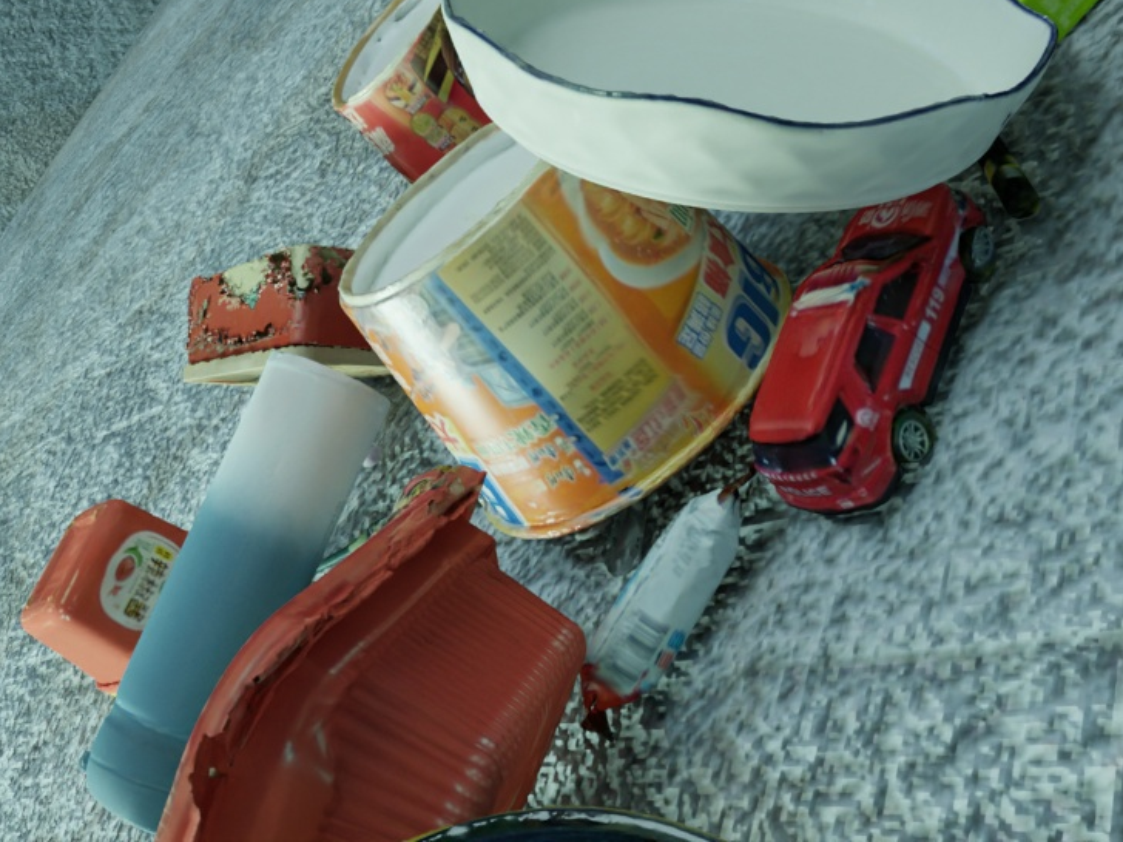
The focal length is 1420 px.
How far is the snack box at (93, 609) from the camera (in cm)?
78.8
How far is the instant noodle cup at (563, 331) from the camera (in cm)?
54.0
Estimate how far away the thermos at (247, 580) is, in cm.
66.1
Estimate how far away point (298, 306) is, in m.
0.76
